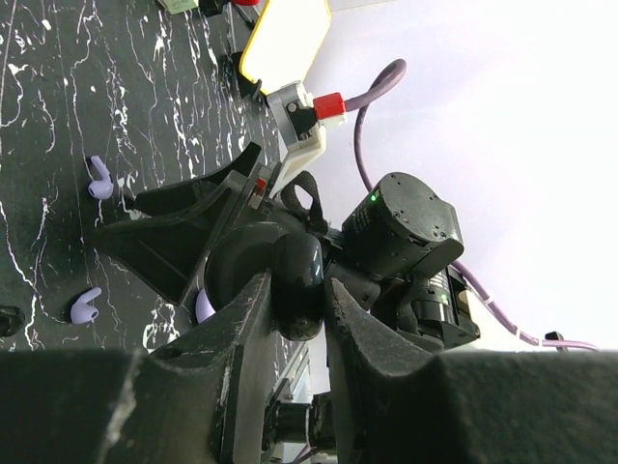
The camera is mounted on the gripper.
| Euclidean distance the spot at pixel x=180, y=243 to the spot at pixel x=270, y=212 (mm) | 64 |
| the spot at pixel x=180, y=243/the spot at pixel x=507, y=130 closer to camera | spot at pixel x=180, y=243 |
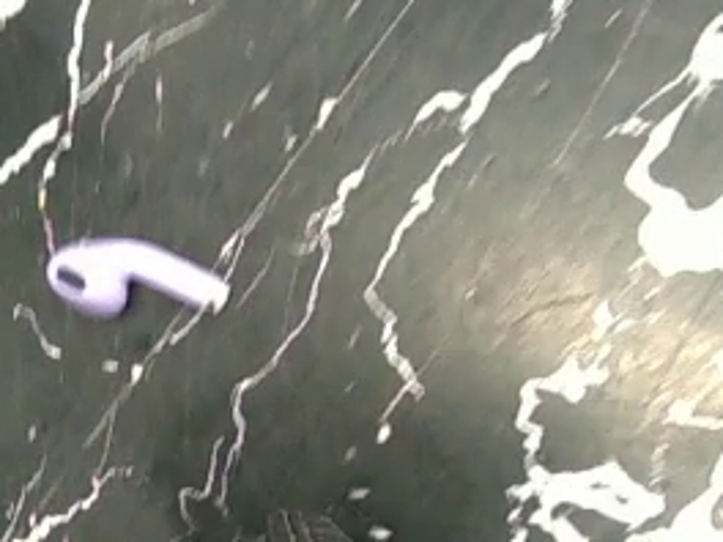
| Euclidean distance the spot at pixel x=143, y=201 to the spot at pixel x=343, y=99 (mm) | 41 |
